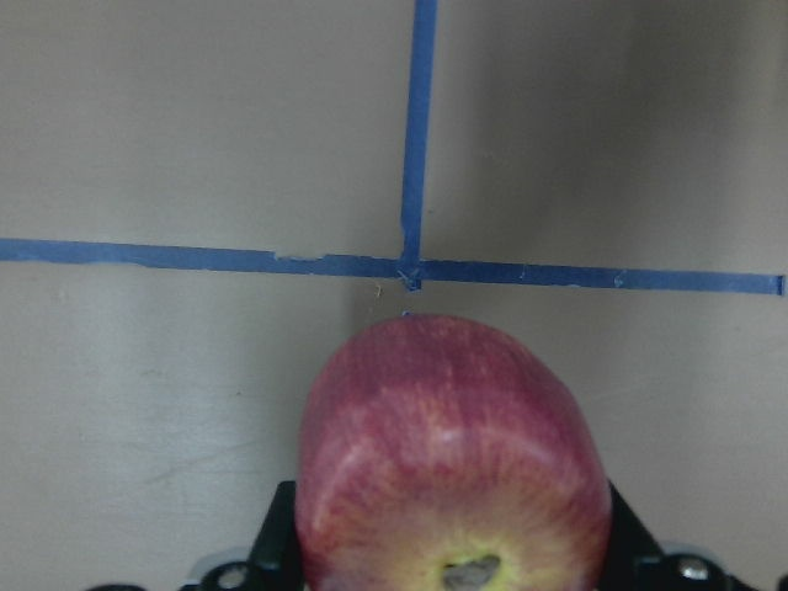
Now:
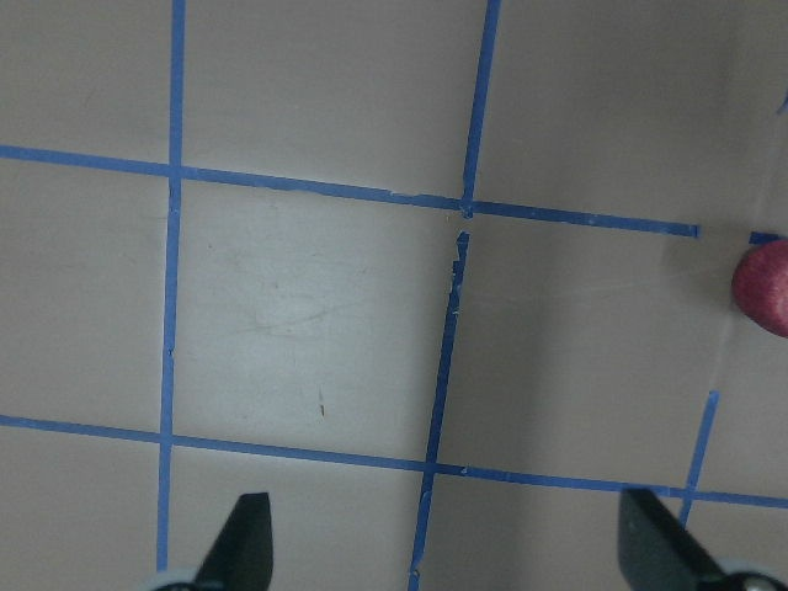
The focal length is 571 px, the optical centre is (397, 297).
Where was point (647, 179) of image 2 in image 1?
[701, 205]
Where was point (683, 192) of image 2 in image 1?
[759, 224]
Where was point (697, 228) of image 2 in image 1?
[781, 278]
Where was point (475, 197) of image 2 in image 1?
[424, 254]
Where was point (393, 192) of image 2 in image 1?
[279, 255]
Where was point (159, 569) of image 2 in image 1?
out of view
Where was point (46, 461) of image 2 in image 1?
out of view
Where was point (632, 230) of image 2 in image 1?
[682, 290]
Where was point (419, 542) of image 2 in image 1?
out of view
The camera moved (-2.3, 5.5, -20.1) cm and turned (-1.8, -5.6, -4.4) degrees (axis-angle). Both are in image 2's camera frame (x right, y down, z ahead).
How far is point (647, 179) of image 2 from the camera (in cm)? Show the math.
Same point in image 1: (701, 205)
Lens distortion: small
Without the rotation = (701, 205) rotated by (1.8, 5.6, 4.4) degrees = (786, 208)
Parallax in x = 786 − 647 = 139 px
Pixels from centre = 786 − 397 = 389 px
Depth = (focal length × move right − pixels from centre × move ahead) / parallax = (571 × (-2.3) − 389 × (-20.1)) / 139 = (-1313.3 − (-7818.9)) / 139 = 6505.6 / 139 = 46.8 cm
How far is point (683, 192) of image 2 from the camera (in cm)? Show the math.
Same point in image 1: (759, 224)
Lens distortion: small
Without the rotation = (759, 224) rotated by (1.8, 5.6, 4.4) degrees = (850, 232)
Parallax in x = 850 − 683 = 167 px
Pixels from centre = 850 − 397 = 453 px
Depth = (focal length × move right − pixels from centre × move ahead) / parallax = (571 × (-2.3) − 453 × (-20.1)) / 167 = (-1313.3 − (-9105.3)) / 167 = 7792 / 167 = 46.7 cm
